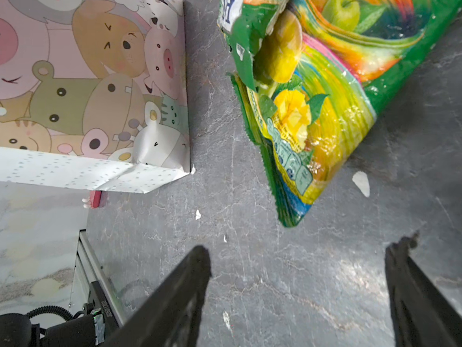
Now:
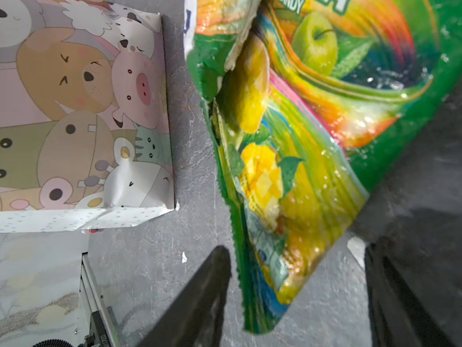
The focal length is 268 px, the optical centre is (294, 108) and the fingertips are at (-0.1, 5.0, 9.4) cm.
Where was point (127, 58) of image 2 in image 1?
[156, 34]
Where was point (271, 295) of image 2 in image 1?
[296, 200]
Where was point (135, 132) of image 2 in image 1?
[161, 99]
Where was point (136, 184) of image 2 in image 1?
[160, 145]
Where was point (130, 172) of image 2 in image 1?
[156, 133]
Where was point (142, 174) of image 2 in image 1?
[166, 136]
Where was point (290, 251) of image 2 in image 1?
[314, 163]
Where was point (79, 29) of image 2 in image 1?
[119, 3]
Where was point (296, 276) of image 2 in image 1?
[318, 181]
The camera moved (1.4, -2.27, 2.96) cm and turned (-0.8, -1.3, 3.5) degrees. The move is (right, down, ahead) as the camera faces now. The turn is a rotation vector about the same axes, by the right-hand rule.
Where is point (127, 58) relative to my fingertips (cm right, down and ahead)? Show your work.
Match in image 1: (156, 34)
Lens distortion: small
Corrected for the turn = (156, 34) rotated by (0.8, 1.3, -3.5) degrees = (159, 39)
Disparity in x = 159 − 127 = 32 px
Pixels from centre = 159 − 294 = -135 px
Depth = (focal length × move right − pixels from centre × move ahead) ÷ disparity = (268 × 1.4 − (-135) × 2.96) ÷ 32 = (375.2 − (-399.6)) ÷ 32 = 774.8 ÷ 32 = 24.2 cm
Right of the camera ≈ -15.2 cm
Down from the camera ≈ -4.2 cm
Offset = (right, down, depth) − fingertips = (-15.2, -4.2, 24.2) − (-0.1, 5.0, 9.4) = (-15.1, -9.2, 14.8) cm
Between the fingers? no
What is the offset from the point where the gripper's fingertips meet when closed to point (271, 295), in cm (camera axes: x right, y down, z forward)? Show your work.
Match in image 1: (296, 200)
Lens distortion: small
Corrected for the turn = (296, 200) rotated by (0.8, 1.3, -3.5) degrees = (308, 195)
Disparity in y = 195 − 295 = -100 px
Pixels from centre = 195 − 108 = 87 px
Depth = (focal length × move down − pixels from centre × move ahead) ÷ disparity = (268 × (-2.27) − 87 × 2.96) ÷ (-100) = (-608.36 − 257.52) ÷ (-100) = -865.88 ÷ (-100) = 8.7 cm
Right of the camera ≈ -0.8 cm
Down from the camera ≈ 5.7 cm
Offset = (right, down, depth) − fingertips = (-0.8, 5.7, 8.7) − (-0.1, 5.0, 9.4) = (-0.7, 0.7, -0.7) cm
Between the fingers? yes
